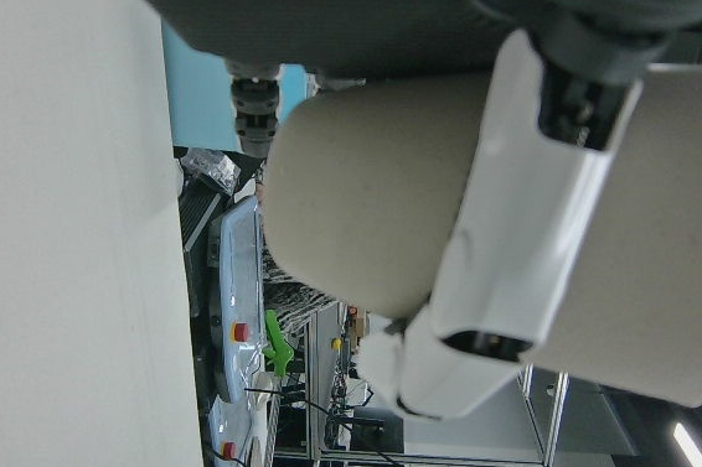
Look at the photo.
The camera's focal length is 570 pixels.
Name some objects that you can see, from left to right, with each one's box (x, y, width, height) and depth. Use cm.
- light blue panel: [162, 22, 144, 129], 64.0 cm
- clear plastic bag: [181, 149, 60, 47], 92.2 cm
- red emergency stop button: [221, 442, 15, 19], 107.5 cm
- red emergency stop button: [232, 322, 17, 20], 85.6 cm
- beige cushion: [264, 76, 225, 241], 10.5 cm

